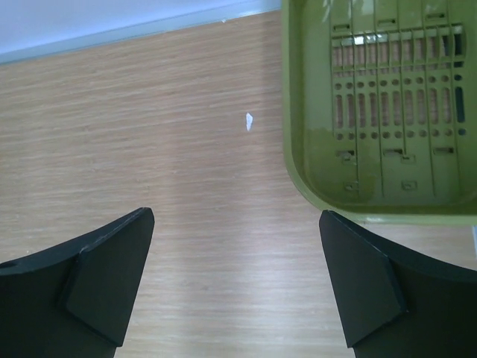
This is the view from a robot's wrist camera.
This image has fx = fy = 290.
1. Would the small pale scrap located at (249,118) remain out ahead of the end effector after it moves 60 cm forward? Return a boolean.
False
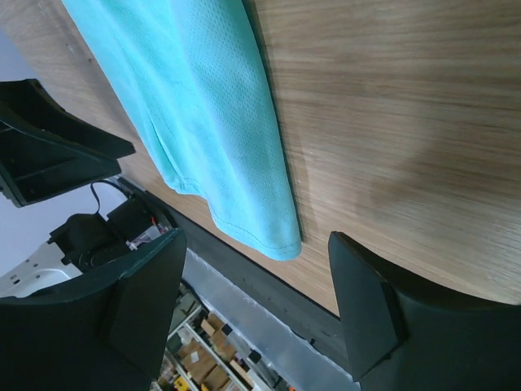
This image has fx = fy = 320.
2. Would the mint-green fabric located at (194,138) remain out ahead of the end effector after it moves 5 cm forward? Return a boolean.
True
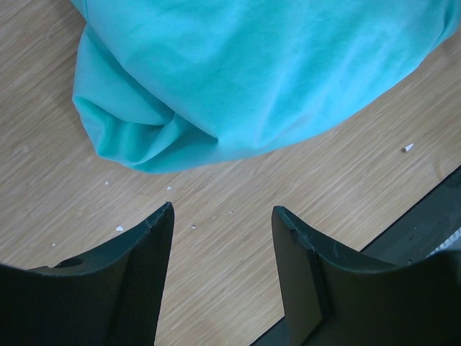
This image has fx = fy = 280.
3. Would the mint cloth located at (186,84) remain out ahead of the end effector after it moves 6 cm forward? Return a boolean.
True
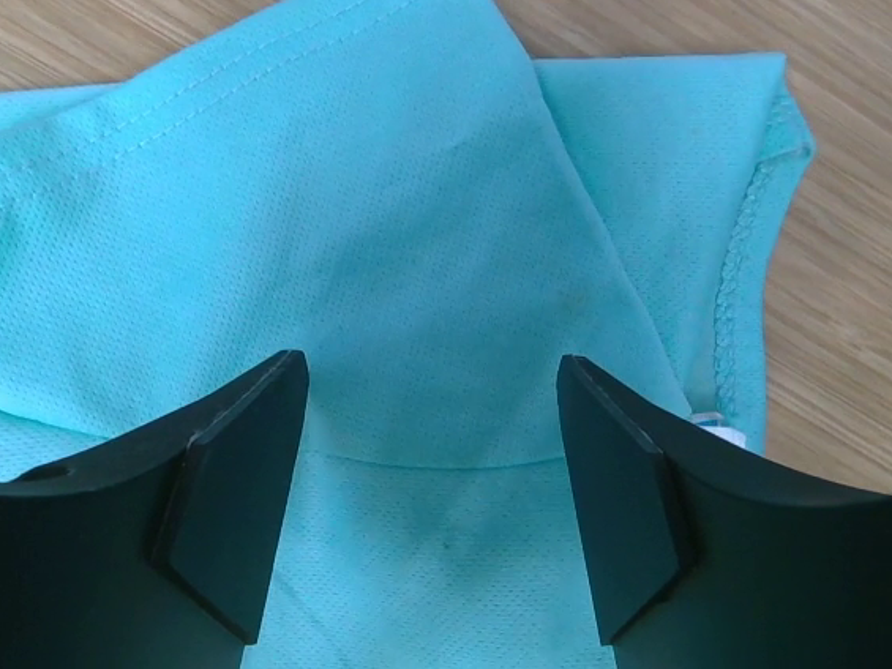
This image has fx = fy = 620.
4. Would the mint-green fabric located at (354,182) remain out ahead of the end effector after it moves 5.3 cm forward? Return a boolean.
False
